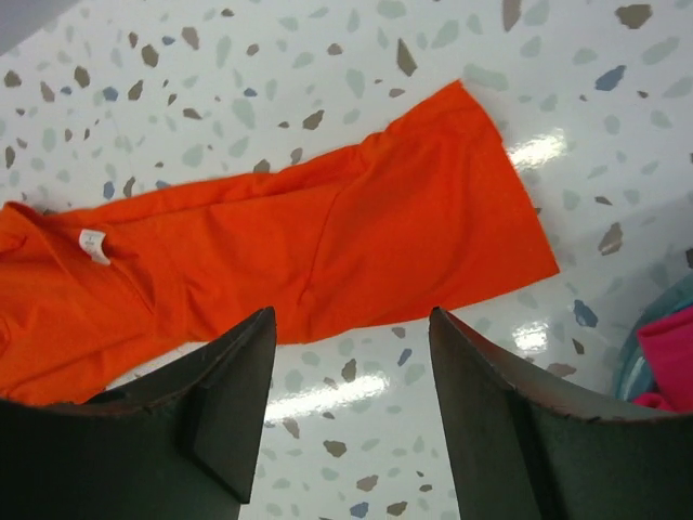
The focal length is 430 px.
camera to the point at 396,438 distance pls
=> 13.3 inches
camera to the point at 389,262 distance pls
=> 12.1 inches
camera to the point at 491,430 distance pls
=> 3.3 inches
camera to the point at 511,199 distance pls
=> 11.2 inches
